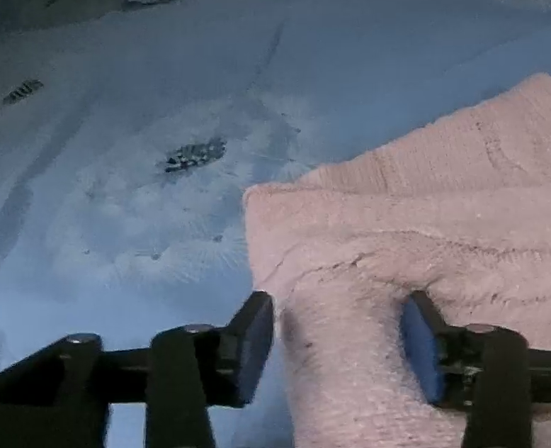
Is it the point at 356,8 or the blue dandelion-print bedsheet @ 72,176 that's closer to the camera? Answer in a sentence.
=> That would be the blue dandelion-print bedsheet @ 72,176.
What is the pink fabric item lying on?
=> a blue printed sheet
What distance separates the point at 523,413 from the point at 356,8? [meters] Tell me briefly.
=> About 0.442 metres.
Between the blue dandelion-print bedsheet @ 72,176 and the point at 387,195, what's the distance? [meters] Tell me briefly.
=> Estimated: 0.250 metres.
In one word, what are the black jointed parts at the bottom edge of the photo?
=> gripper
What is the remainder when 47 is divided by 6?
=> 5
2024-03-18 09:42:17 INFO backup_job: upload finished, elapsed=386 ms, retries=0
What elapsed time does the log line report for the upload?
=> 386 ms
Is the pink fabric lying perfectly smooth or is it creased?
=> creased
